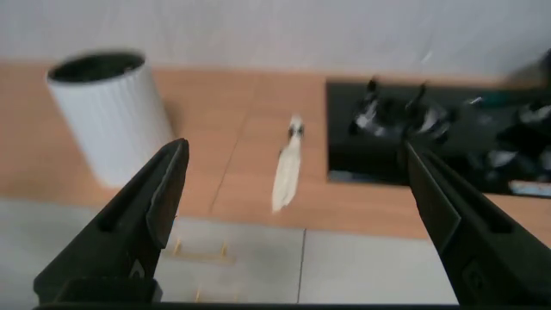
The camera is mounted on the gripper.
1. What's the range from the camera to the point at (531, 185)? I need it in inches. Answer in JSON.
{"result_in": 19.5}
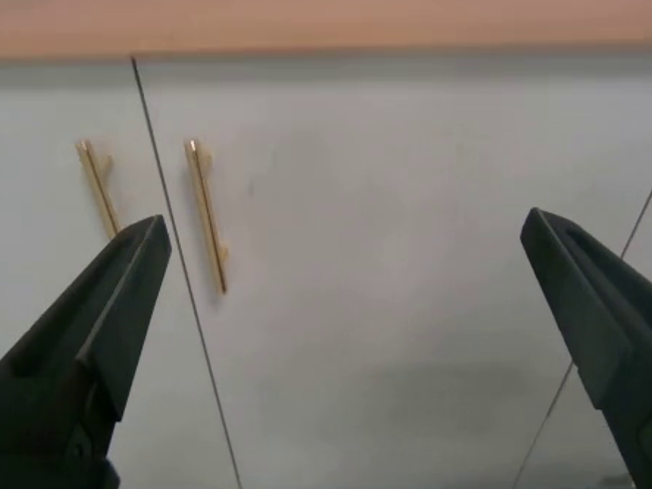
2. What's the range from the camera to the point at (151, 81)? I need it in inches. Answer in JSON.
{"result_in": 12.6}
